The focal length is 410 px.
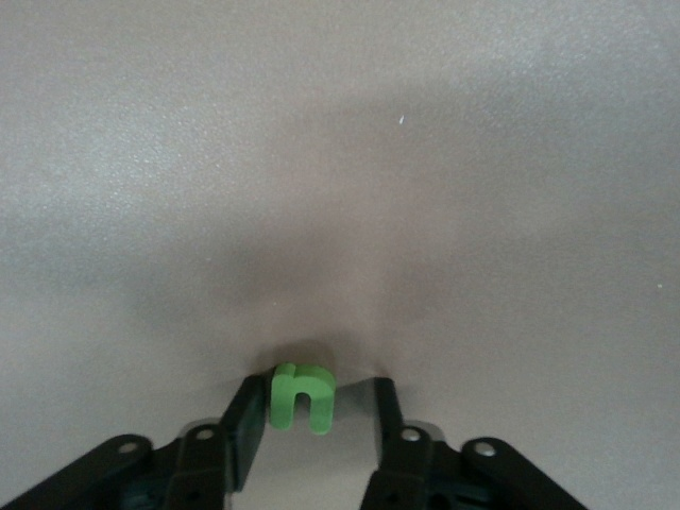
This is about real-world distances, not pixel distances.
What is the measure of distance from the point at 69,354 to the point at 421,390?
0.132m

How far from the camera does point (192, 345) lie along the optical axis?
0.494ft

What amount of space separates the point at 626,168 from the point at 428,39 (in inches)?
2.97

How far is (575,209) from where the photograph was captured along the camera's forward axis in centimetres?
13.5

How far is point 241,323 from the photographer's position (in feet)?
0.485

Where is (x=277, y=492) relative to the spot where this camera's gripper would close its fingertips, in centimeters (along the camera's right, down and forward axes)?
(-1.6, 3.3, 0.3)

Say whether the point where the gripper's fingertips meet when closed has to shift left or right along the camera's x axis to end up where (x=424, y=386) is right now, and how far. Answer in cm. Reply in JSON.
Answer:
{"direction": "right", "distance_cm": 4.0}

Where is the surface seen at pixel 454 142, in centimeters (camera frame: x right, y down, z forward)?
(3.5, -3.7, 13.0)

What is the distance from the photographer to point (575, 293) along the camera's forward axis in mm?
142

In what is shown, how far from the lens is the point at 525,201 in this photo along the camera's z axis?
0.442 feet

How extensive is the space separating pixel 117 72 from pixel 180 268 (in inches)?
2.54

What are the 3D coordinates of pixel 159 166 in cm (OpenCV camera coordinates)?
(-6.0, -3.0, 13.4)

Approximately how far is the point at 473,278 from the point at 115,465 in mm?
118

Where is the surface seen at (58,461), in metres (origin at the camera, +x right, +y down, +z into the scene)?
(-0.115, 0.082, 0.165)

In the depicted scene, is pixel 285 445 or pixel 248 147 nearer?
pixel 248 147

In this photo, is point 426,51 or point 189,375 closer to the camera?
point 426,51

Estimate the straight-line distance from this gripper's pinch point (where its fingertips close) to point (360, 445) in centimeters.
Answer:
2.0

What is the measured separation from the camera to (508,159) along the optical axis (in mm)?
131

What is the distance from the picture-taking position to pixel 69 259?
14.3cm

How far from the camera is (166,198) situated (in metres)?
0.137

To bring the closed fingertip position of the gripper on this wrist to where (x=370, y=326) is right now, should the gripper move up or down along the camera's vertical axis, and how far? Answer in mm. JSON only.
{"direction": "up", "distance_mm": 38}

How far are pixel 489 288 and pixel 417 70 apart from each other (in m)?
0.075

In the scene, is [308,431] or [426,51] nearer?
[426,51]

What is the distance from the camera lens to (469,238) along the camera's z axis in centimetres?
13.8

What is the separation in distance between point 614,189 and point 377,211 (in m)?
0.077
